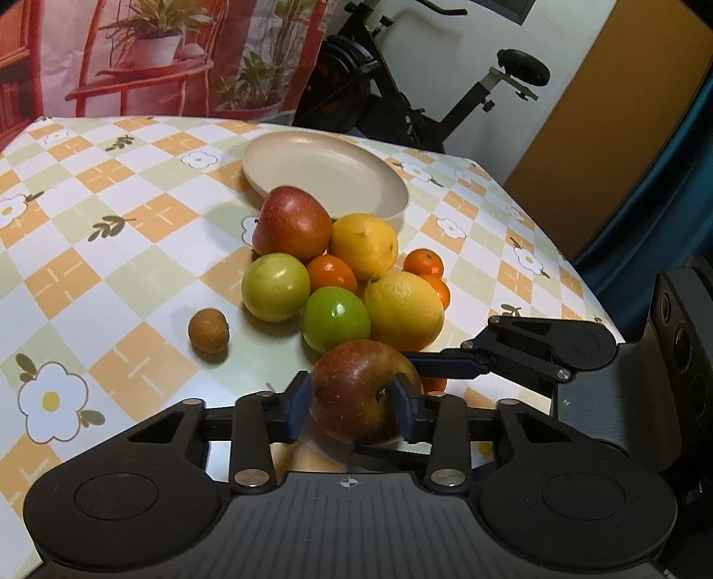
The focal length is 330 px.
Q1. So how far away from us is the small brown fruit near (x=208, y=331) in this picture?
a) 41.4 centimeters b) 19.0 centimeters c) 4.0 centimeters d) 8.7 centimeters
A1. b)

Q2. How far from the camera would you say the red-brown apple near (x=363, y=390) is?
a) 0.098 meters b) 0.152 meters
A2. b)

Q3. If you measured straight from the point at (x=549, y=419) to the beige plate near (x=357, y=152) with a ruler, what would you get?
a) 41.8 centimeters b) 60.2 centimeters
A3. a)

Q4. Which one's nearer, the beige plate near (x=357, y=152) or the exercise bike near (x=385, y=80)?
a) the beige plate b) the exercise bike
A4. a)

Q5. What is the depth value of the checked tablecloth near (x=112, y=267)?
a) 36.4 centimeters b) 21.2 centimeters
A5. b)

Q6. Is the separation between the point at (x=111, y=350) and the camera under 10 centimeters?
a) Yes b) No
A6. b)

